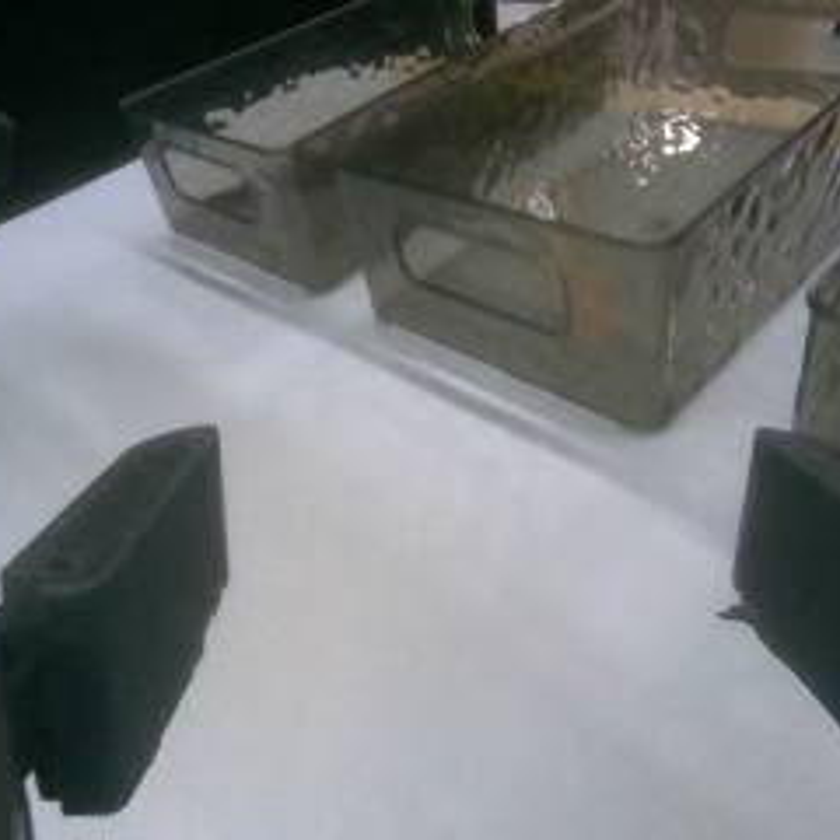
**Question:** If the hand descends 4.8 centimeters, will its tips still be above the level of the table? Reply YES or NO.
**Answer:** YES

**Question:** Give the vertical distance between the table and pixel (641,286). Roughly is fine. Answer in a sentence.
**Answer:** It's 6 centimeters up.

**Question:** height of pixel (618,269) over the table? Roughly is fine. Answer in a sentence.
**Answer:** It's 7 centimeters up.

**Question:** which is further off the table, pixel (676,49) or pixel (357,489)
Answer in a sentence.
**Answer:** Pixel (676,49) is higher.

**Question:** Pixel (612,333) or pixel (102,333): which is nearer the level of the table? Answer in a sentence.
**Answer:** Pixel (102,333) is lower.

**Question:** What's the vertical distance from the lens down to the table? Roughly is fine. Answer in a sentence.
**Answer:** The camera is at 20 centimeters.

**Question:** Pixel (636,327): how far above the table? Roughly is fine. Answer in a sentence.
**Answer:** Its height is 5 centimeters.

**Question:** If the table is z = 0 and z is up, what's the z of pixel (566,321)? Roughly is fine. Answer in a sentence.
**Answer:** It's 4 centimeters up.

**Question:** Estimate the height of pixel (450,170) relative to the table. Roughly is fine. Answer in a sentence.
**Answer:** It's 5 centimeters up.

